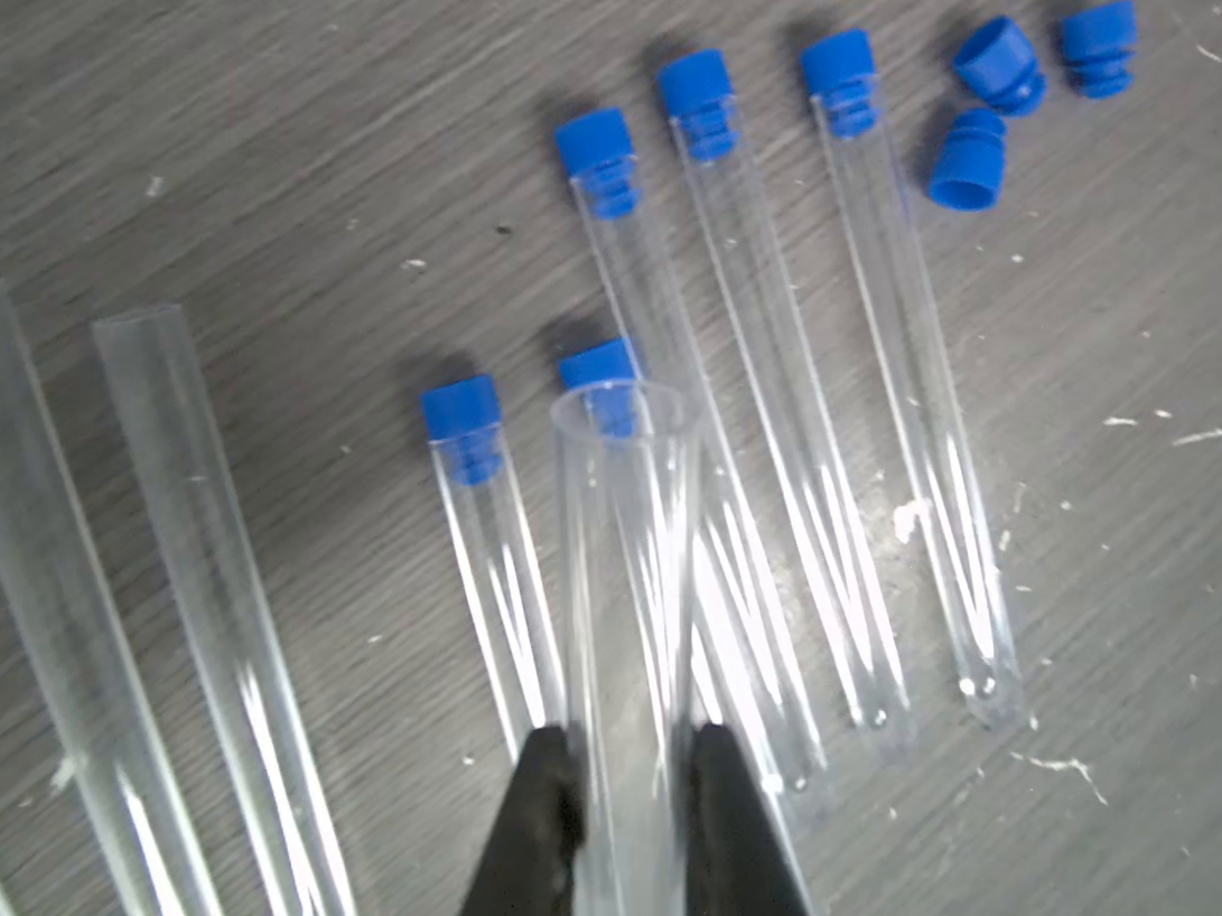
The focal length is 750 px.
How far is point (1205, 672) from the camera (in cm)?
20.6
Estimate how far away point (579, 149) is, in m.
0.161
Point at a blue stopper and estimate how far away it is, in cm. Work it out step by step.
Location: (995, 59)
Edges: (971, 34), (1040, 103)
Size in the image = √((1040 − 971)² + (103 − 34)²) = 98 px
Real size ≈ 2.3 cm
Depth = focal length × real size ÷ size in the image = 750 × 2.3 ÷ 98 = 17.6 cm
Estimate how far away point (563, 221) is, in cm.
17.0
